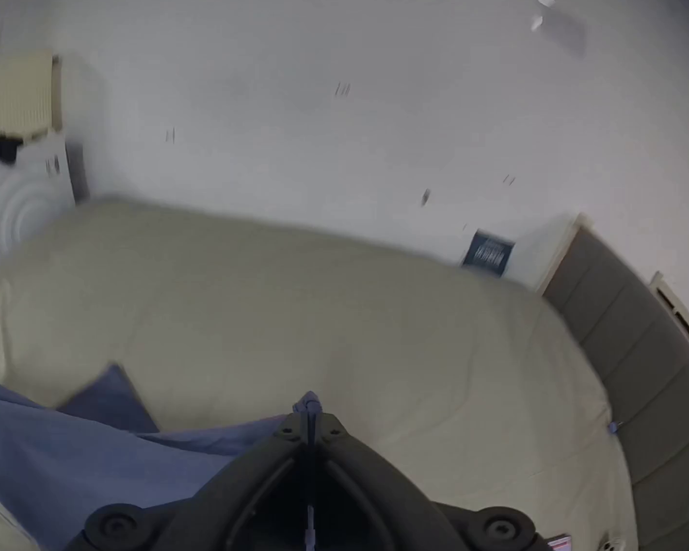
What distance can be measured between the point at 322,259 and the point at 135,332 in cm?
58.6

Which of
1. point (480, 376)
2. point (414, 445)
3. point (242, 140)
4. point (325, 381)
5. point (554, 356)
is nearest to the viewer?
point (414, 445)

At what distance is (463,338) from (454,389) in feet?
0.61

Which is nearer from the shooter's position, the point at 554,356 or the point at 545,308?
the point at 554,356

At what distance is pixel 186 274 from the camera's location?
683 millimetres

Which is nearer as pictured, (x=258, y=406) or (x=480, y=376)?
(x=258, y=406)

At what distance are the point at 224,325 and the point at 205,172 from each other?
0.68 m

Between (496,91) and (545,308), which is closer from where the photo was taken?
(496,91)

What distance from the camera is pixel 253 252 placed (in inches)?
33.35

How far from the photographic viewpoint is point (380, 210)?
939mm

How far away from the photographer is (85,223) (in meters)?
0.83

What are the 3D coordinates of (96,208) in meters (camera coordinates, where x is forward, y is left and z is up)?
(0.981, 1.226, 0.372)

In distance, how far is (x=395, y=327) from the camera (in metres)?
0.67

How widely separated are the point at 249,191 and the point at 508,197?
0.93m

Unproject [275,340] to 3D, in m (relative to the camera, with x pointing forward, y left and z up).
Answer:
(0.552, 0.143, -0.136)

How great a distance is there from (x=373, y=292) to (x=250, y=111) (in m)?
0.72

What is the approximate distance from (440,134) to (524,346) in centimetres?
69.1

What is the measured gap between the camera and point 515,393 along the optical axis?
1.721 ft

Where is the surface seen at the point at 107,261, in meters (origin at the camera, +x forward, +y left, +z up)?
(0.650, 0.737, 0.061)

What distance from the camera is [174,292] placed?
23.79 inches

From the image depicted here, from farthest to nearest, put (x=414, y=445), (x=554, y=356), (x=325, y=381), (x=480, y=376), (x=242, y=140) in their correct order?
(x=242, y=140) → (x=554, y=356) → (x=480, y=376) → (x=325, y=381) → (x=414, y=445)

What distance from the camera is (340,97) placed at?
2.506 feet

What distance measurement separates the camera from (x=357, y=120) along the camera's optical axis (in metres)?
0.80
